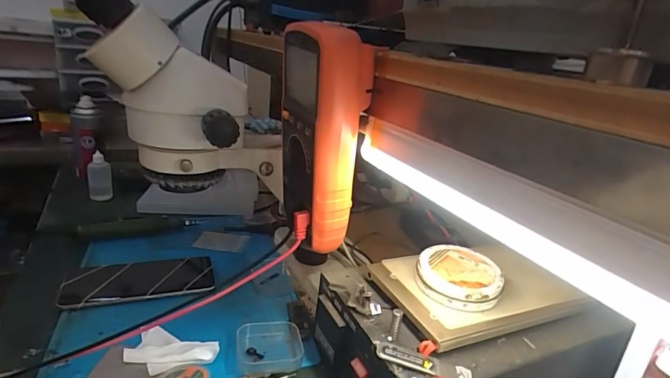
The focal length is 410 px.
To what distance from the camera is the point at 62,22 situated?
1.02m

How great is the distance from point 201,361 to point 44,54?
3.502 feet

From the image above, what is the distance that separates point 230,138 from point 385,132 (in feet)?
0.48

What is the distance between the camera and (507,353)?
324 mm

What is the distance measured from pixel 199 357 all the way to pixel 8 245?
2.614ft

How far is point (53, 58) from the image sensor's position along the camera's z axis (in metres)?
1.07

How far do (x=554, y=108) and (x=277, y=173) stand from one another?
0.34 m

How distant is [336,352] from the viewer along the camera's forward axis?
0.37m

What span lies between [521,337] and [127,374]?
0.35 m

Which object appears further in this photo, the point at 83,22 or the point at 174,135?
the point at 83,22

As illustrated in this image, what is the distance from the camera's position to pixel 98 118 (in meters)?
0.77

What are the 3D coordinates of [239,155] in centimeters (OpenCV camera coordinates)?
(-10.4, -3.6, 44.0)

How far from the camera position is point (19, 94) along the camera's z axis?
0.98m

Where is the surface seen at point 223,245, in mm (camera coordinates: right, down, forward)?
(-164, 84, 599)

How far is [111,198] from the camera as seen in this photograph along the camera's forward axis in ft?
2.34

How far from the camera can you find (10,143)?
846mm

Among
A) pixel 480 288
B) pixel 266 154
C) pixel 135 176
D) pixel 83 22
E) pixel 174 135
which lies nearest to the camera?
pixel 480 288

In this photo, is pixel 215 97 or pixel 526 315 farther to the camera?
pixel 215 97

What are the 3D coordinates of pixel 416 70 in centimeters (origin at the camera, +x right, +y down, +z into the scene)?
(5.3, -7.7, 26.4)

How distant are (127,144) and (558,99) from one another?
86.3 centimetres

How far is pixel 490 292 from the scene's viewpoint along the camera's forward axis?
33.8 cm

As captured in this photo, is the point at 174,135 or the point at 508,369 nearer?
the point at 508,369

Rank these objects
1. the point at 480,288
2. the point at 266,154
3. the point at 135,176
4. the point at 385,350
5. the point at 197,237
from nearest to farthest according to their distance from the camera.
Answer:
1. the point at 385,350
2. the point at 480,288
3. the point at 266,154
4. the point at 197,237
5. the point at 135,176
